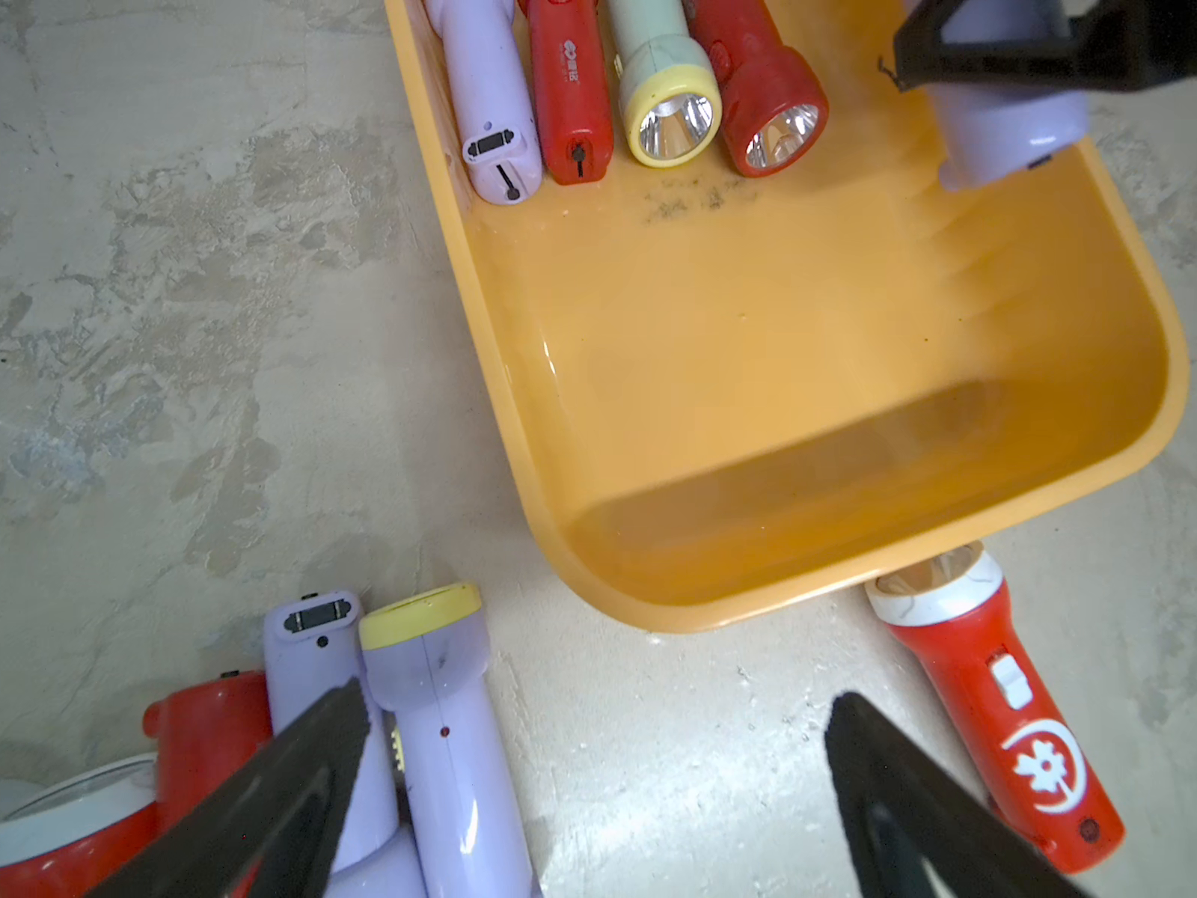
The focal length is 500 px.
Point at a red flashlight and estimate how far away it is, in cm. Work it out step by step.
Location: (571, 107)
Edge pixels: (535, 93), (606, 83)
Size in the image = √((606 − 535)² + (93 − 83)²) = 72 px
Real size ≈ 3.3 cm
Depth = focal length × real size ÷ size in the image = 500 × 3.3 ÷ 72 = 22.9 cm
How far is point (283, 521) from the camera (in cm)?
22.3
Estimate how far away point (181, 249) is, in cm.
24.6
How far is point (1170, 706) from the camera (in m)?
0.222
